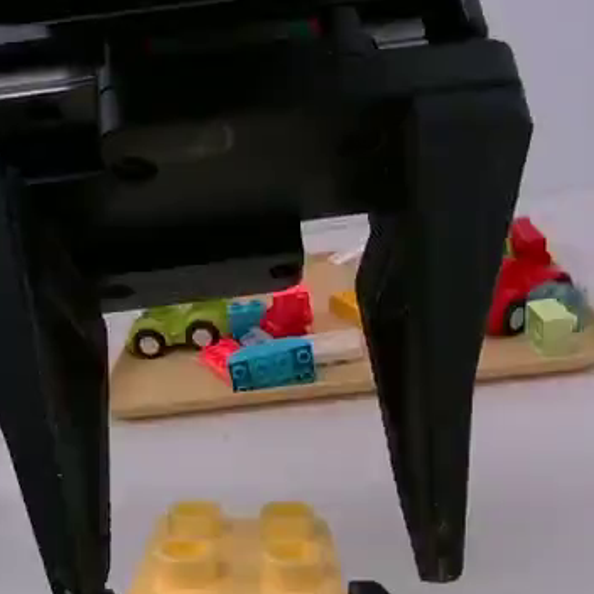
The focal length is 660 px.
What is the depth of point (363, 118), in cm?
11.1
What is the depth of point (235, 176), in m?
0.123
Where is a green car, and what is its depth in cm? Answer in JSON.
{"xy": [193, 323], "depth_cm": 56.7}
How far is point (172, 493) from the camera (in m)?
0.419
